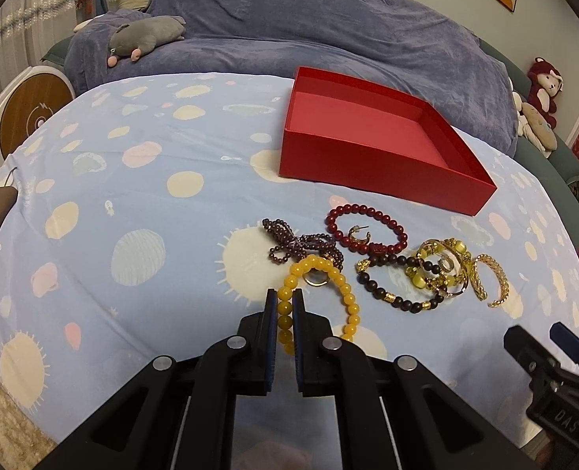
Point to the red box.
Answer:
(371, 142)

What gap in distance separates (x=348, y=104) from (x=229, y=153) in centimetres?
24.2

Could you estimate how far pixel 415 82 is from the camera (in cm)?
79.7

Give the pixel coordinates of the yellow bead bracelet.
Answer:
(320, 296)

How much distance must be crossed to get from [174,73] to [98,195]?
802mm

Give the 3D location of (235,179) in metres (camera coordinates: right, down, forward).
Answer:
(-0.048, -0.049, 0.209)

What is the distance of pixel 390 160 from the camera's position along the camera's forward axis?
192 millimetres

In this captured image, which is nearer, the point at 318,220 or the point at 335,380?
the point at 335,380

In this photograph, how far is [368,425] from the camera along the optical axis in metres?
0.040

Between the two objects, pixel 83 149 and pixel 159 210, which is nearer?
pixel 159 210

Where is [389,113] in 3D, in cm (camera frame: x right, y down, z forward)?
(17.6, -21.2, 36.3)

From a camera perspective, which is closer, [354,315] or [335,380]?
[335,380]

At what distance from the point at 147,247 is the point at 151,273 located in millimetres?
22

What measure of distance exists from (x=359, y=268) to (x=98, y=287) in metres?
0.189

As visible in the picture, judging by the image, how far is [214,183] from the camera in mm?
203

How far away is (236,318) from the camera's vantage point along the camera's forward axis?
13.8 centimetres

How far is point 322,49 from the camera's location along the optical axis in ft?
2.642

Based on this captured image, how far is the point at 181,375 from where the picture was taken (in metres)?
0.060

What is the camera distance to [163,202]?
0.183m
